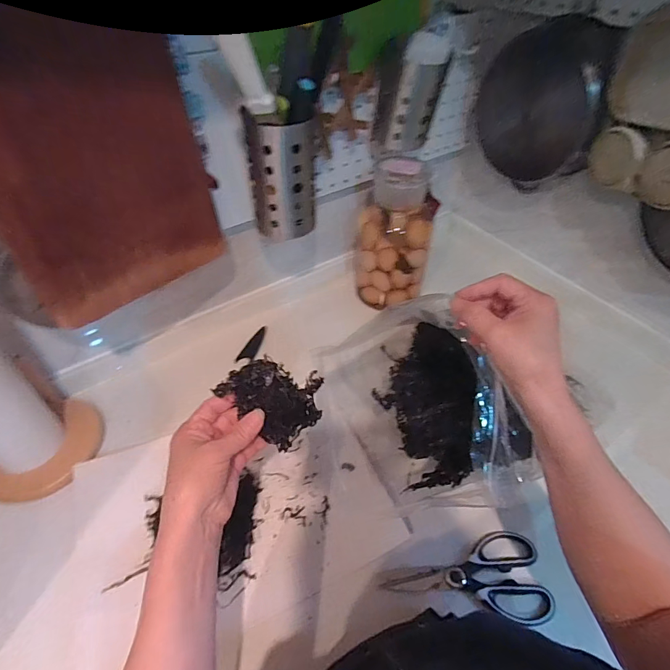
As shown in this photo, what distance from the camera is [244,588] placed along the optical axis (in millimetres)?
470

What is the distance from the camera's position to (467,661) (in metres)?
0.260

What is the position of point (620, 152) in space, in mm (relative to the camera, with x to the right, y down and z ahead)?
(423, -271, 579)

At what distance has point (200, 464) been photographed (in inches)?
12.51

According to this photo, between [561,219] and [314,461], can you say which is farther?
[561,219]

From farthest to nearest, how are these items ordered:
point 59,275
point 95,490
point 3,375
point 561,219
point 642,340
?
point 561,219 → point 642,340 → point 95,490 → point 3,375 → point 59,275

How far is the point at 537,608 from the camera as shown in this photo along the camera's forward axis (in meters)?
0.450

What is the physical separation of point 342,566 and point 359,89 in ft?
2.306

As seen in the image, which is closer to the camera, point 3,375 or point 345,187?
point 3,375

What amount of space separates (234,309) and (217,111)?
34.1cm

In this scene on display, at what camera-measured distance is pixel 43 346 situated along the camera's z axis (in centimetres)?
60.3

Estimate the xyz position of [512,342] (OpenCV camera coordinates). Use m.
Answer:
(0.141, 0.006, 0.311)

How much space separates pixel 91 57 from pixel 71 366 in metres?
0.460

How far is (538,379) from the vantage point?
0.305 metres

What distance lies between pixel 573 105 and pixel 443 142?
26.4 centimetres

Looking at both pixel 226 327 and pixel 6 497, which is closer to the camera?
pixel 6 497

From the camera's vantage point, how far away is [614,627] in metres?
0.312

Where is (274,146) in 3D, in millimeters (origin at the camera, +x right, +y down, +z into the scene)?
(-81, -250, 518)

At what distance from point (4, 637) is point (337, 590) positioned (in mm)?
380

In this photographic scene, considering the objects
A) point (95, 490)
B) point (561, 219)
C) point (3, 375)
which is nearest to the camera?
point (3, 375)

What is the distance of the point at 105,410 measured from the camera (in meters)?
0.641

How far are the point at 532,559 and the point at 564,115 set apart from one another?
676 mm

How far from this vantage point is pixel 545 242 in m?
0.855
